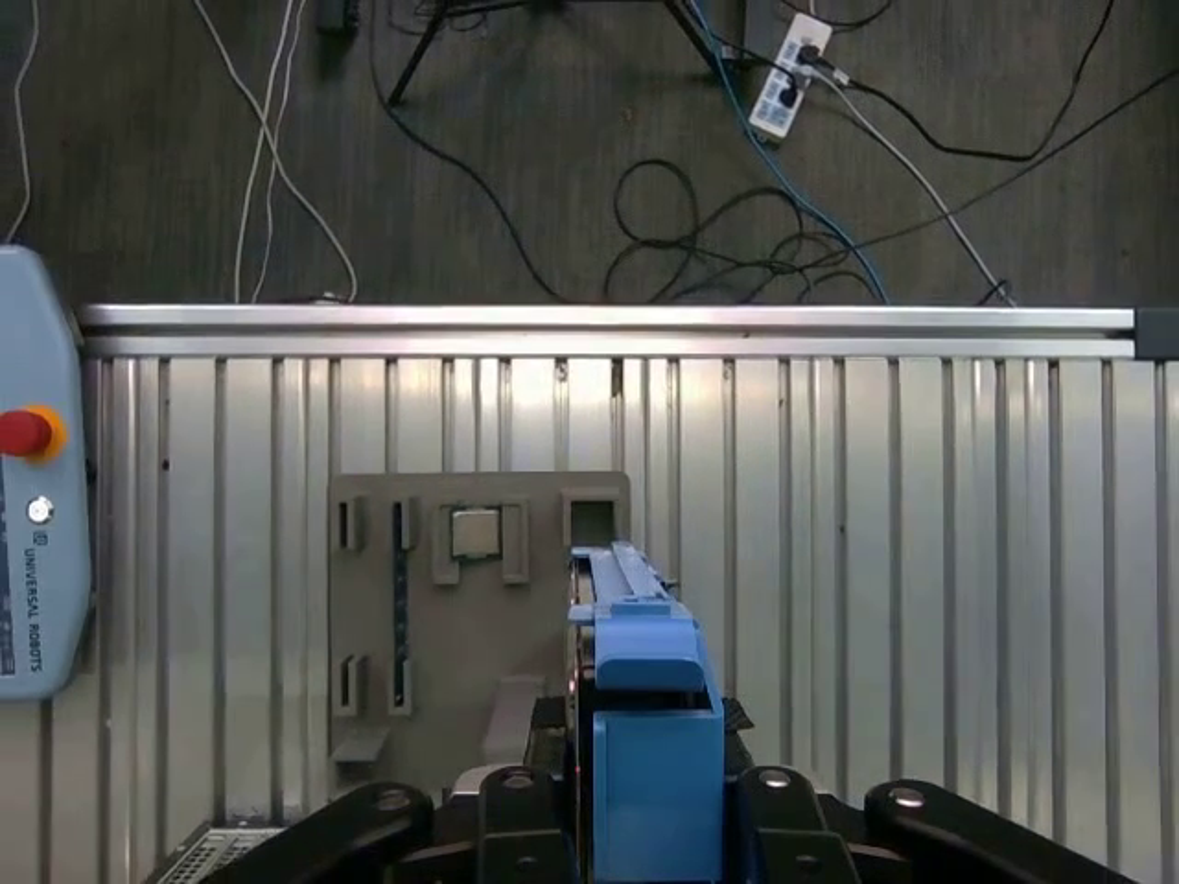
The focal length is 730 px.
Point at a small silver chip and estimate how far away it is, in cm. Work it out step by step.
Position in the image: (476, 535)
Endpoints: (476, 509), (476, 558)
Span in pixels = 558 - 509 = 49 px
True span ≈ 3.4 cm
Depth = focal length · true span / span in pixels = 730 · 3.4 / 49 = 50.7 cm
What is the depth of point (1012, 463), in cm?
52.8
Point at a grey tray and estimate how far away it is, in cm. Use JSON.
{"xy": [470, 610], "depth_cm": 50.5}
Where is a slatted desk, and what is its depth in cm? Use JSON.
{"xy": [922, 555], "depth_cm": 52.5}
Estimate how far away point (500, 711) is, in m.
0.455
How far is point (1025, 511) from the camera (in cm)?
52.8
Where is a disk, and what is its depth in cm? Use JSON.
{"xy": [649, 673], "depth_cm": 12.4}
